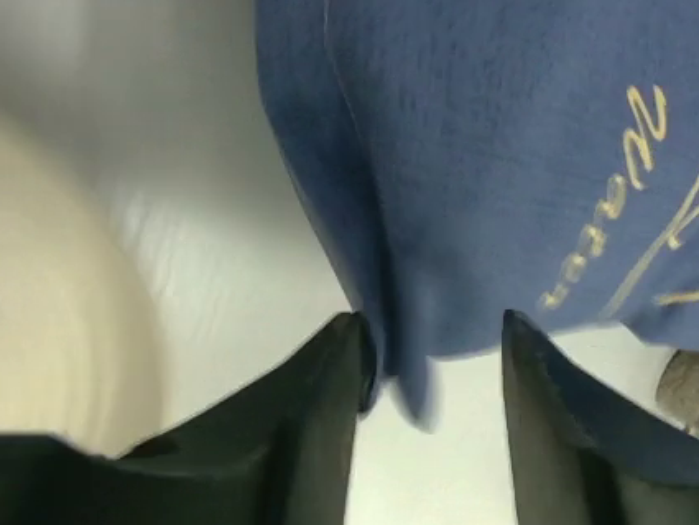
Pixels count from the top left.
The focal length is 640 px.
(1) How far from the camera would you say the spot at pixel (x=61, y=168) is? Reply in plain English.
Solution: In this image, the depth of the spot at pixel (x=61, y=168) is roughly 6.9 inches.
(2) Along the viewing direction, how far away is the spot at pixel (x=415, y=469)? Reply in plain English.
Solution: The spot at pixel (x=415, y=469) sits 12.9 inches from the camera.
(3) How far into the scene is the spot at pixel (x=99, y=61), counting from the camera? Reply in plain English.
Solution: The spot at pixel (x=99, y=61) is at a depth of 6.7 inches.
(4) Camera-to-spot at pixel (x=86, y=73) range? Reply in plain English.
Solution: The camera sees the spot at pixel (x=86, y=73) at a depth of 6.7 inches.
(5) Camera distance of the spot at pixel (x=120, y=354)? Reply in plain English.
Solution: Seen from the camera, the spot at pixel (x=120, y=354) lies at a depth of 8.1 inches.
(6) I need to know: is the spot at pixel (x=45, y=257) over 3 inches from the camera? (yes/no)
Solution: Yes
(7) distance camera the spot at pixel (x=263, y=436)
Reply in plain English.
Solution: The spot at pixel (x=263, y=436) appears at a camera distance of 3.2 inches.
